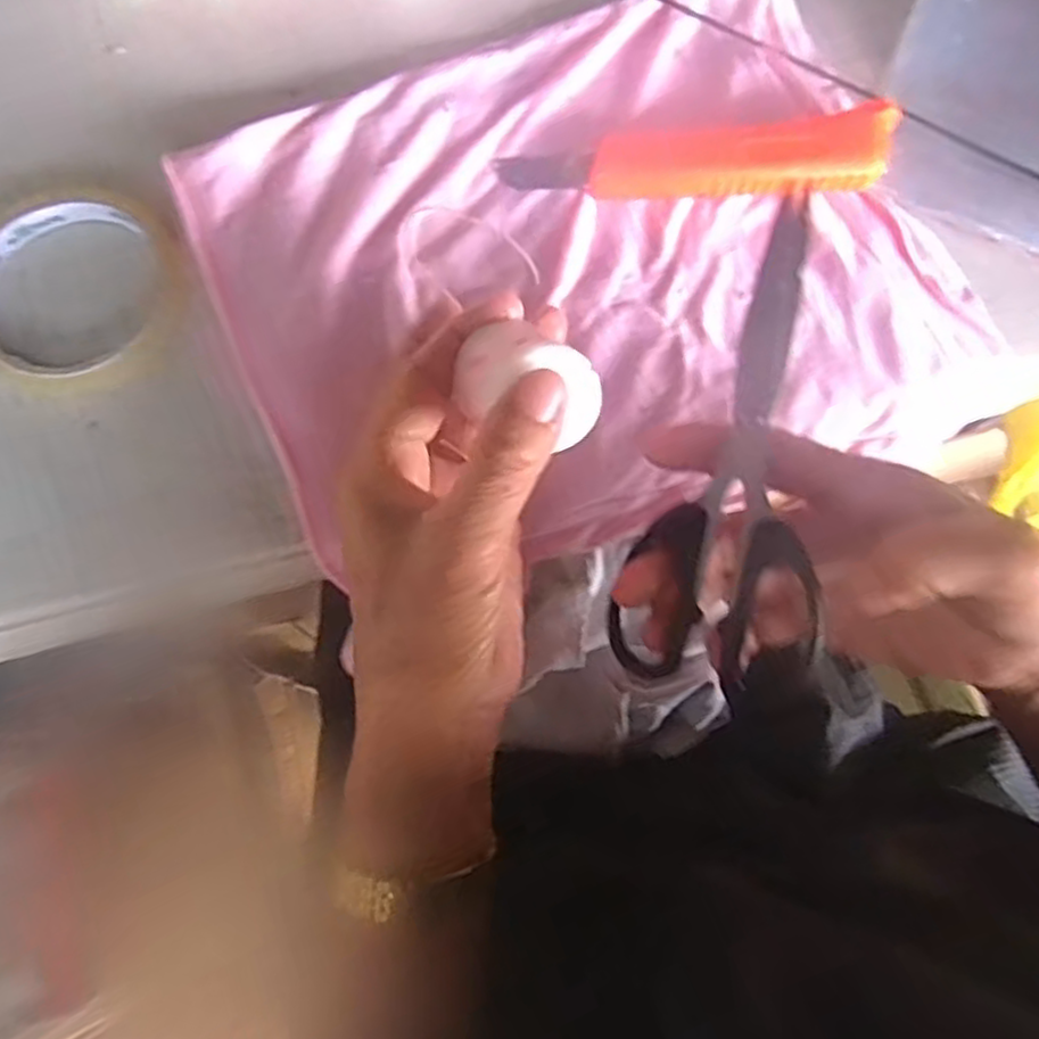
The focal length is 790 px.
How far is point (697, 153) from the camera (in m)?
0.325
